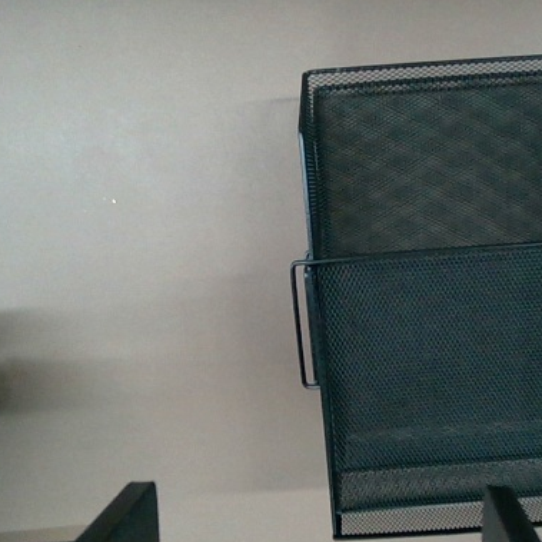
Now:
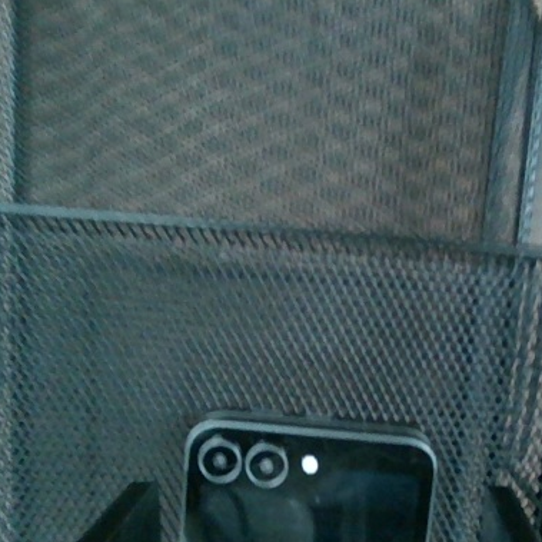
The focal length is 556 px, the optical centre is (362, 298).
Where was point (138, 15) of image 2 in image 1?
[382, 129]
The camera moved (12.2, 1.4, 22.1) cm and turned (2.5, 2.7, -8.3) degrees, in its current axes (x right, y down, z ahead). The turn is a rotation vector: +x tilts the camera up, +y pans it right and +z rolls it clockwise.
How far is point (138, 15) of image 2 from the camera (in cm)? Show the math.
In image 1: (382, 129)
Lens distortion: small
Without the rotation = (382, 129) rotated by (-2.5, -2.7, 8.3) degrees = (378, 158)
Parallax in x = 378 - 138 = 240 px
Pixels from centre = 378 - 362 = 16 px
Depth = (focal length * move right - pixels from centre * move ahead) / parallax = (556 * 12.2 - 16 * 22.1) / 240 = (6783.2 - 353.6) / 240 = 6429.6 / 240 = 26.8 cm
